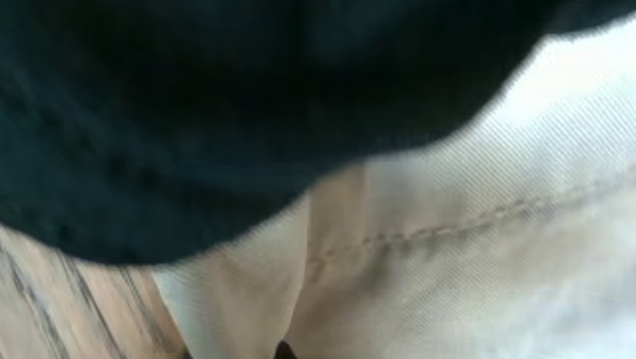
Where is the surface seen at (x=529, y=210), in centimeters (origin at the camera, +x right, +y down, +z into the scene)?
(3.1, 0.4, 10.2)

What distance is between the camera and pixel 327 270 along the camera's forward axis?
0.331 feet

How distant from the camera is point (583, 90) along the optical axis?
0.313 ft

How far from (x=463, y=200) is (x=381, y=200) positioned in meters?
0.012

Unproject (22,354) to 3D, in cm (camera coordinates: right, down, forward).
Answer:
(-4.5, 2.7, 9.6)

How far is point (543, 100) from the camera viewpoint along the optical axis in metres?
0.095

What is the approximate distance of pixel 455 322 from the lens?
0.106m

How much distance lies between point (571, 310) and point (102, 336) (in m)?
0.073

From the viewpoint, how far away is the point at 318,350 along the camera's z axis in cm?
10.4

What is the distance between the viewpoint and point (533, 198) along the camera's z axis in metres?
0.101

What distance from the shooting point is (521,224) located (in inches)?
4.03

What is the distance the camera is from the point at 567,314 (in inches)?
4.25

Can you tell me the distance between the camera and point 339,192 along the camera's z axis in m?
0.097

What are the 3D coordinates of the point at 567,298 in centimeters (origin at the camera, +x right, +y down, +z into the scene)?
(3.9, 1.8, 10.7)

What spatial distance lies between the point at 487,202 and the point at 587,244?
1.8 centimetres
